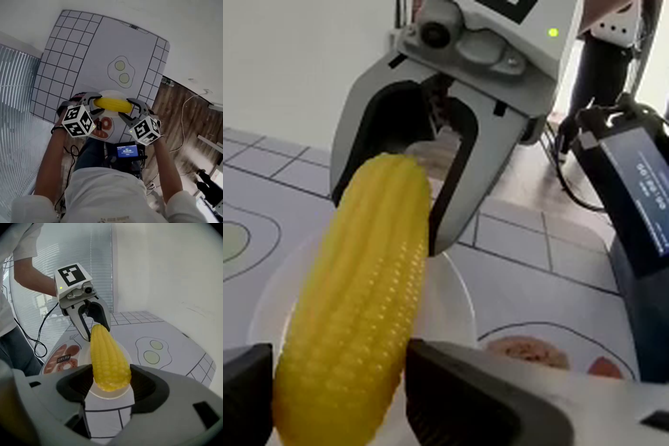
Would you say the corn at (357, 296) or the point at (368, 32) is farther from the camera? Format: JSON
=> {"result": "point at (368, 32)"}
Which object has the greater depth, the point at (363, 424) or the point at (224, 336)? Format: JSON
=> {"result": "point at (224, 336)"}
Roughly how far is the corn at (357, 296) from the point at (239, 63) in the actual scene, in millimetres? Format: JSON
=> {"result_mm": 557}
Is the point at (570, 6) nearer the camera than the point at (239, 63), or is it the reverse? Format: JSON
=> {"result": "point at (570, 6)"}
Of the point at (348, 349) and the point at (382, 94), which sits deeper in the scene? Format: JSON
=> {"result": "point at (382, 94)"}
